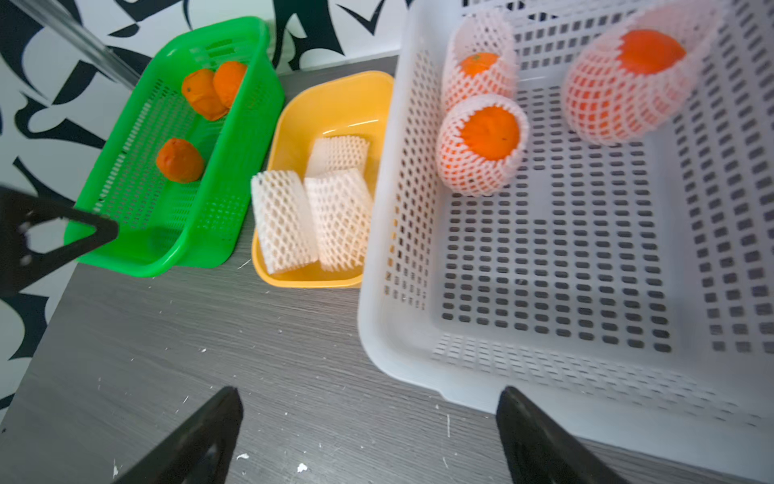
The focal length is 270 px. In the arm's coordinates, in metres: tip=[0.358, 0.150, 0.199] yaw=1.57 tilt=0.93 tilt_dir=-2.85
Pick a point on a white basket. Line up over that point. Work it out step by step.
White basket: pixel (419, 369)
Where the gripper would land: (422, 387)
Offset right in the picture: about -0.002 m
Offset up in the picture: about 0.009 m
Picture right, in the arm's axes = (cos(yaw), sin(yaw)) = (cos(1.57), sin(1.57)) = (0.001, 1.000)
Picture up, in the arm's axes = (-sin(yaw), cos(yaw)) = (-1.000, 0.001)
Move = offset right * picture right + offset up * picture up = -0.002 * (0.001, 1.000) + 0.009 * (-1.000, 0.001) = (-0.009, -0.002) m
Goal = tip + move = (0.358, 0.150) + (-0.009, -0.002) = (0.349, 0.148) m
Distance to move = sqrt((-0.009)^2 + (-0.002)^2) = 0.009 m
Lined up already (within 0.02 m)? 0.009 < 0.02, so yes
